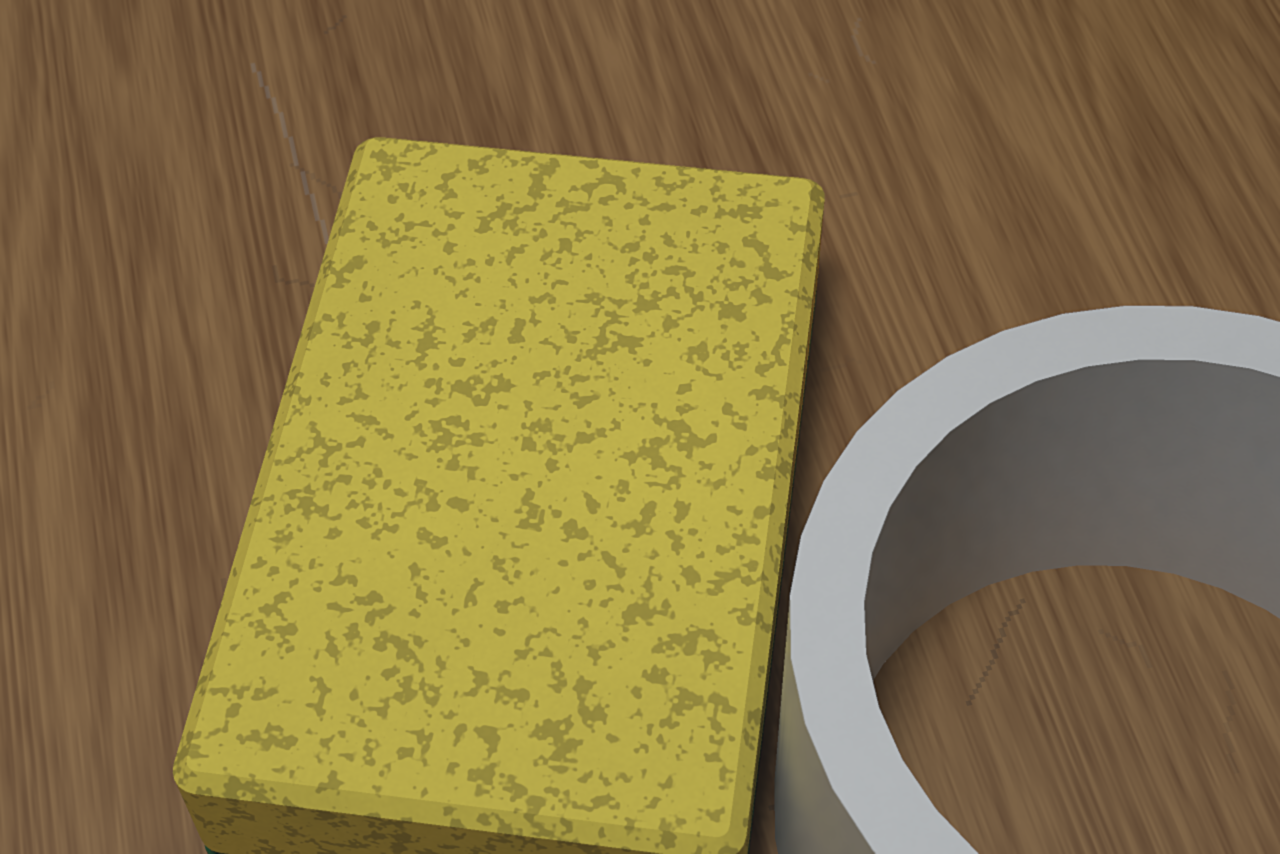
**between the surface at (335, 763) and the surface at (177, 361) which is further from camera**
The surface at (177, 361)

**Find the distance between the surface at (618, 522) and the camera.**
26.9 centimetres

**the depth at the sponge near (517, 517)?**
26.9 centimetres

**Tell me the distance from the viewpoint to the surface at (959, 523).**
27.3 centimetres

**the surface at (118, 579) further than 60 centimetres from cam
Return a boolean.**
False

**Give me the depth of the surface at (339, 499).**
27.1 centimetres

